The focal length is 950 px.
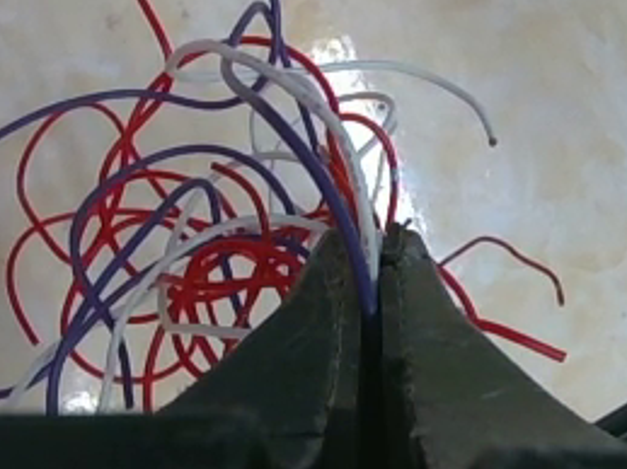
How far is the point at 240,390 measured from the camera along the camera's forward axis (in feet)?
0.283

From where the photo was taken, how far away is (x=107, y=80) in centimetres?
30.0

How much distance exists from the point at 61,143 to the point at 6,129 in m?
0.017

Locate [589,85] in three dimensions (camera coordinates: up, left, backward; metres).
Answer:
(0.057, -0.105, -0.352)

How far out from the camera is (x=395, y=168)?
31.5 cm

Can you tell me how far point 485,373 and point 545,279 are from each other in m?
0.270

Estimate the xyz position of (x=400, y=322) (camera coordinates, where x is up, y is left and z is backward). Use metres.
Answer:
(-0.009, -0.010, -0.103)

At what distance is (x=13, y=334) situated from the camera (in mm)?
296

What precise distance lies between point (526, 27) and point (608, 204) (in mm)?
75

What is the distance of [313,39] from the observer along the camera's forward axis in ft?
1.047

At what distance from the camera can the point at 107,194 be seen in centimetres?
29.3

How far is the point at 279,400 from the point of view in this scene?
0.084 m

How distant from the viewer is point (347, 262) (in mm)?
127

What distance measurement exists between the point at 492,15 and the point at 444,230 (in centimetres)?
8.1

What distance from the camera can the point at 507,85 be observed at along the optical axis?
1.120ft

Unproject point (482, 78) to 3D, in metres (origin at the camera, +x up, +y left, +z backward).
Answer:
(0.057, -0.062, -0.339)

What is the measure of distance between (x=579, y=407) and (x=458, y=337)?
277mm

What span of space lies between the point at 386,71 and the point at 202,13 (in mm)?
67
